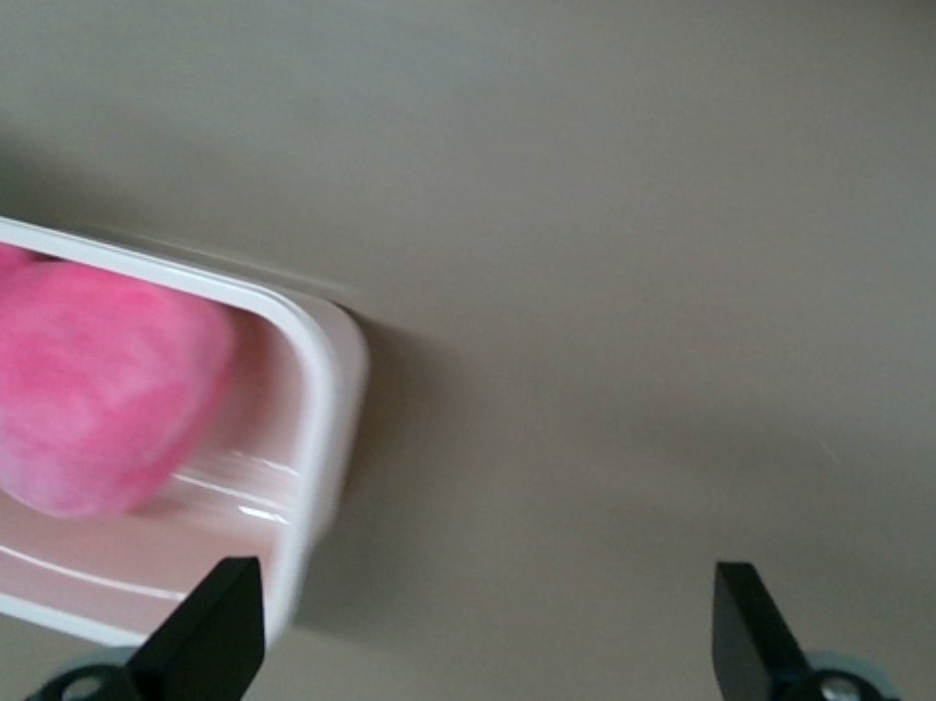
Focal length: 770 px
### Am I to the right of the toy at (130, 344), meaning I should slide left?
yep

